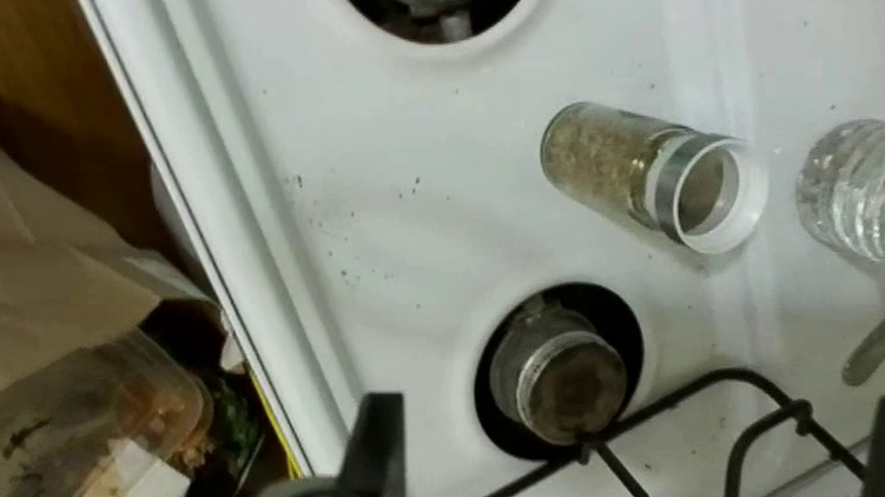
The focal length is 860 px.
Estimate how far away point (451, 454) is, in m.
0.444
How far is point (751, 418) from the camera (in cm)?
51.8
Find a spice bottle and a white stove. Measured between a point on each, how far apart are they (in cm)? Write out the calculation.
Spice bottle: at (640, 169), depth ≈ 34.1 cm
White stove: at (440, 144), depth ≈ 38.2 cm
Gap in the image plane ≈ 8.3 cm
Depth gap = 38.2 − 34.1 = 4.1 cm
Total distance = √(gap in the image plane² + depth gap²) = √(8.3² + 4.1²) = 9.3 cm
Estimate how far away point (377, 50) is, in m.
0.356
